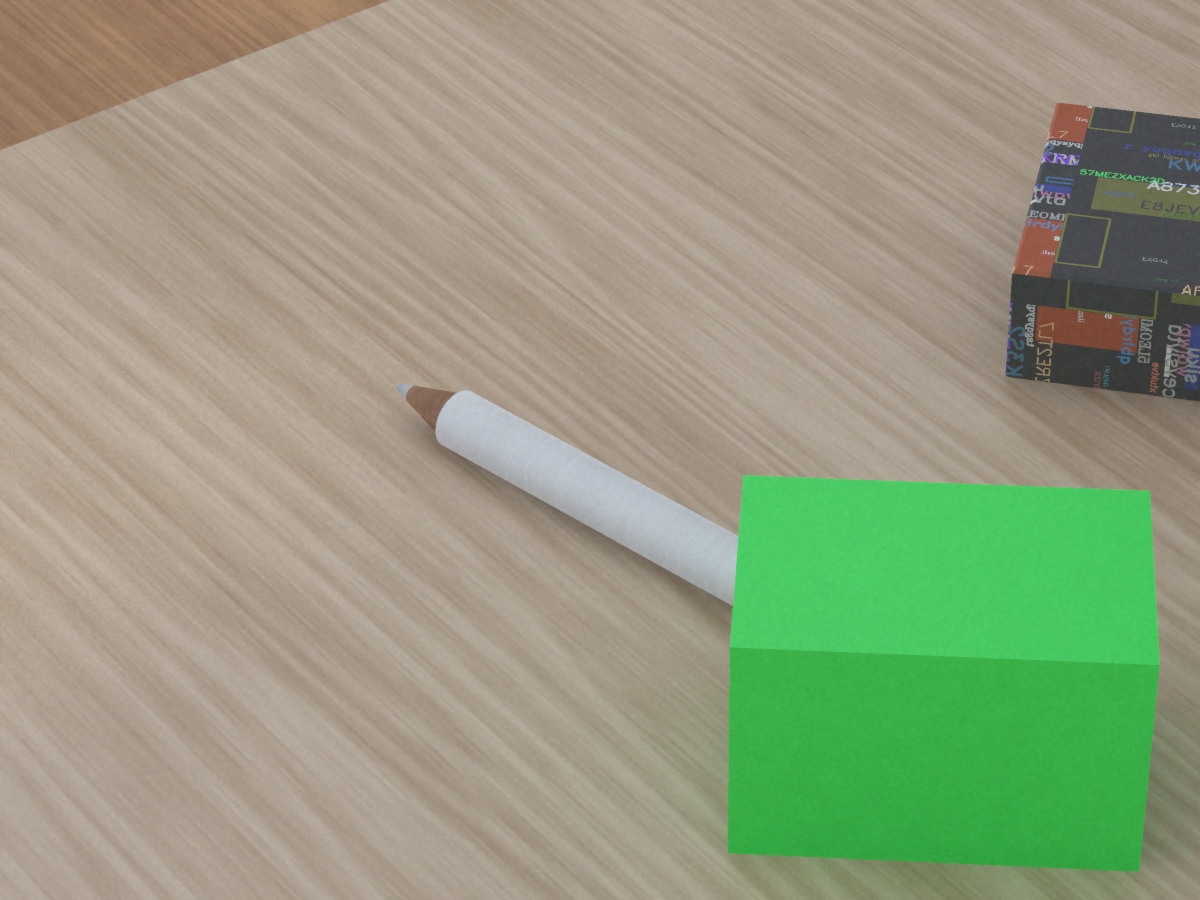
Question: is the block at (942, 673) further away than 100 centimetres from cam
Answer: no

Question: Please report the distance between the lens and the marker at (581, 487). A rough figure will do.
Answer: Maybe 82 centimetres.

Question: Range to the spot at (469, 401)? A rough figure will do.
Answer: 84 centimetres or so.

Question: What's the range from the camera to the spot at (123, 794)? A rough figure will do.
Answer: Close to 76 centimetres.

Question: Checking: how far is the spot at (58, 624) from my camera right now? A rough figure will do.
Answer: It's about 80 centimetres away.

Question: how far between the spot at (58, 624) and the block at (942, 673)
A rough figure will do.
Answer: Somewhere around 20 centimetres.

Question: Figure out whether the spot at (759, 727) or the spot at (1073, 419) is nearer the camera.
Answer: I'd say the spot at (759, 727).

